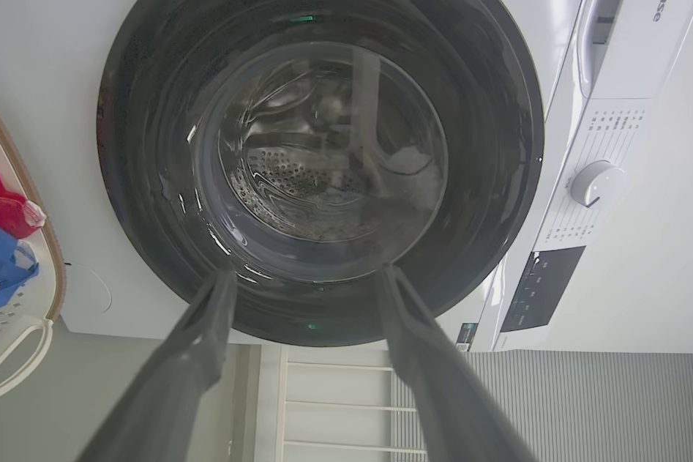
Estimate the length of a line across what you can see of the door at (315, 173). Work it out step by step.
Actual span ≈ 49.6 cm
Edges: (102, 173), (538, 173)
Apparent span = 538 − 102 = 436 px
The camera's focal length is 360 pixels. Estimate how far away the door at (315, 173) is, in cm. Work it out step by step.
Depth = focal length × actual span ÷ apparent span = 360 × 49.6 ÷ 436 = 41.0 cm
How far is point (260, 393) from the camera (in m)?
2.115
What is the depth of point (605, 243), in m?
0.511
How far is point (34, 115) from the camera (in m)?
0.425
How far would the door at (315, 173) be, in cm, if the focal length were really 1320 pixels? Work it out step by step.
Depth = focal length × actual span ÷ apparent span = 1320 × 49.6 ÷ 436 = 150.2 cm
